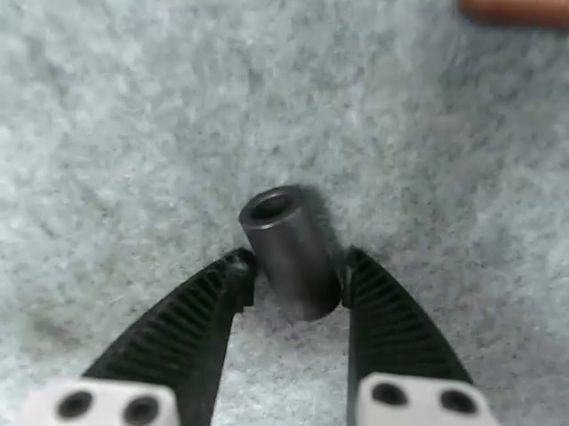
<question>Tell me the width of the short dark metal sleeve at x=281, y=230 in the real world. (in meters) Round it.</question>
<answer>around 0.02 meters</answer>
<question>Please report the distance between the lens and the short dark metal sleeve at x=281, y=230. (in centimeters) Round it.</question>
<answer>around 10 centimeters</answer>
